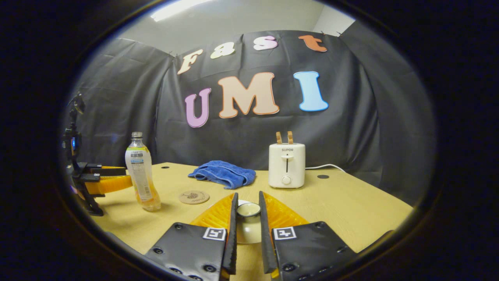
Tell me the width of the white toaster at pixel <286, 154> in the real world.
13.2 centimetres

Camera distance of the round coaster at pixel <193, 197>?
32.6 centimetres

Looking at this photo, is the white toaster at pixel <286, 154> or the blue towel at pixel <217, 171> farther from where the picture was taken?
the blue towel

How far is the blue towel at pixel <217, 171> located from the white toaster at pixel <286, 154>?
29.9 centimetres

